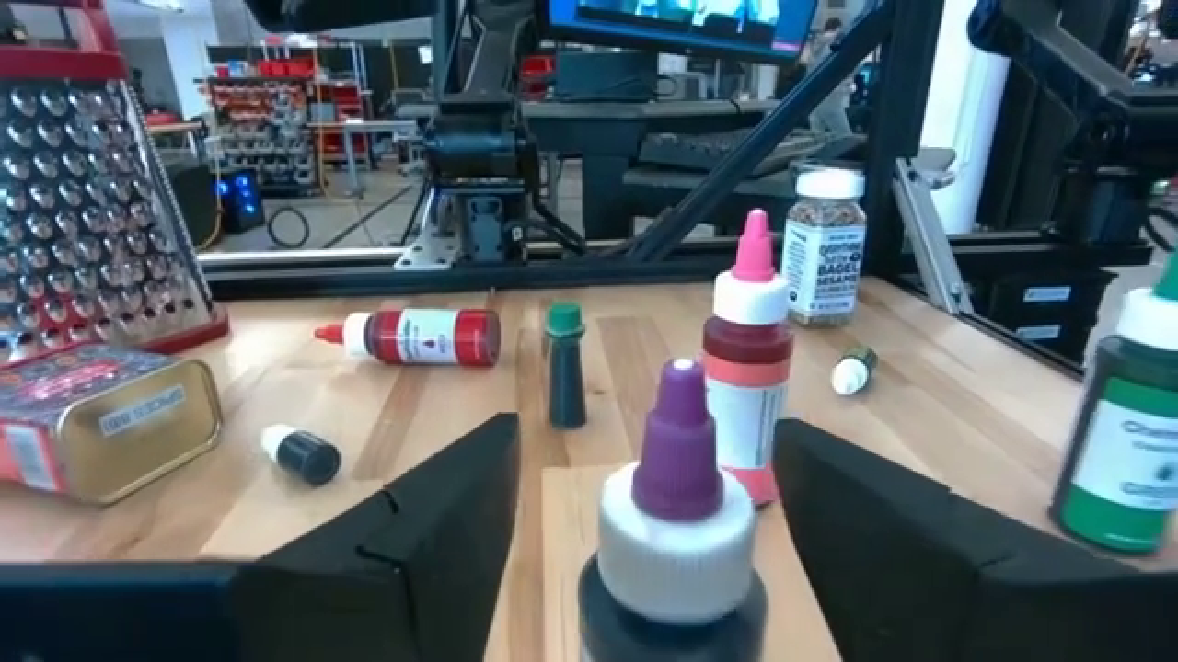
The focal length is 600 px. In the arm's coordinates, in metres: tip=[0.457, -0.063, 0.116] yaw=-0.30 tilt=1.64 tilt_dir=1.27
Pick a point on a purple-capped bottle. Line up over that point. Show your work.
Purple-capped bottle: at (669, 591)
Spot straight below the gripper: (648, 469)
Error right in the picture ≈ 0.001 m
Error up in the picture ≈ -0.022 m
Picture right, in the arm's axes = (cos(yaw), sin(yaw)) = (cos(-0.30), sin(-0.30)) = (0.955, -0.296)
Picture up, in the arm's axes = (-sin(yaw), cos(yaw)) = (0.296, 0.955)
Move = error right × picture right + error up × picture up = 0.001 × (0.955, -0.296) + (-0.022) × (0.296, 0.955) = (-0.006, -0.021) m
New position = tip + move = (0.457, -0.063) + (-0.006, -0.021) = (0.451, -0.084) m
Distance to move = √((-0.006)² + (-0.021)²) = 0.022 m
Lined up before moving (within 0.02 m)? 0.022 ≥ 0.02, so no
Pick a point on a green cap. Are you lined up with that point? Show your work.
Green cap: at (565, 324)
Spot straight below the gripper: (648, 469)
Error right in the picture ≈ -0.024 m
Error up in the picture ≈ 0.182 m
Picture right, in the arm's axes = (cos(yaw), sin(yaw)) = (cos(-0.30), sin(-0.30)) = (0.955, -0.296)
Picture up, in the arm's axes = (-sin(yaw), cos(yaw)) = (0.296, 0.955)
Move = error right × picture right + error up × picture up = -0.024 × (0.955, -0.296) + 0.182 × (0.296, 0.955) = (0.031, 0.181) m
New position = tip + move = (0.457, -0.063) + (0.031, 0.181) = (0.488, 0.118) m
Distance to move = √(0.031² + 0.181²) = 0.184 m
Lined up (within 0.02 m)? 0.184 ≥ 0.02, so no
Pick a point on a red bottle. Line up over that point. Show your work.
Red bottle: at (746, 330)
Spot straight below the gripper: (648, 469)
Error right in the picture ≈ 0.046 m
Error up in the picture ≈ 0.112 m
Picture right, in the arm's axes = (cos(yaw), sin(yaw)) = (cos(-0.30), sin(-0.30)) = (0.955, -0.296)
Picture up, in the arm's axes = (-sin(yaw), cos(yaw)) = (0.296, 0.955)
Move = error right × picture right + error up × picture up = 0.046 × (0.955, -0.296) + 0.112 × (0.296, 0.955) = (0.077, 0.093) m
New position = tip + move = (0.457, -0.063) + (0.077, 0.093) = (0.534, 0.030) m
Distance to move = √(0.077² + 0.093²) = 0.121 m
Lined up before moving (within 0.02 m)? 0.121 ≥ 0.02, so no
